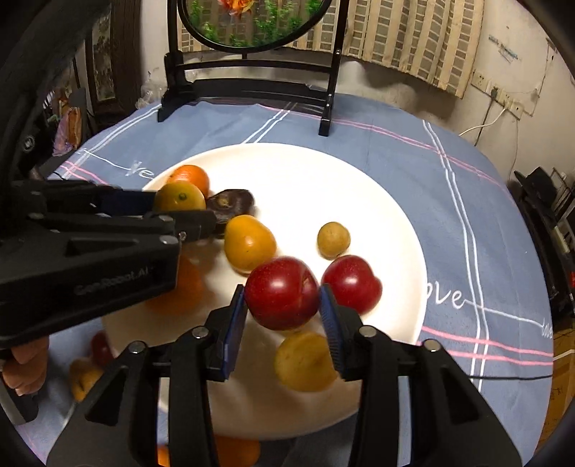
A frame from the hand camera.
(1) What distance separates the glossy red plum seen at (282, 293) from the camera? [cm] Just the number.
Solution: 9.7
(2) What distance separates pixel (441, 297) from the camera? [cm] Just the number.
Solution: 15.6
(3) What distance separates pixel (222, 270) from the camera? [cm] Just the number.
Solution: 16.5
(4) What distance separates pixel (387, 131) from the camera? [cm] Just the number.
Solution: 34.0
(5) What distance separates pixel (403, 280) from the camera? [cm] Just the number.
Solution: 14.8
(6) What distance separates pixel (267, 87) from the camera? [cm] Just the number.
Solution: 35.4
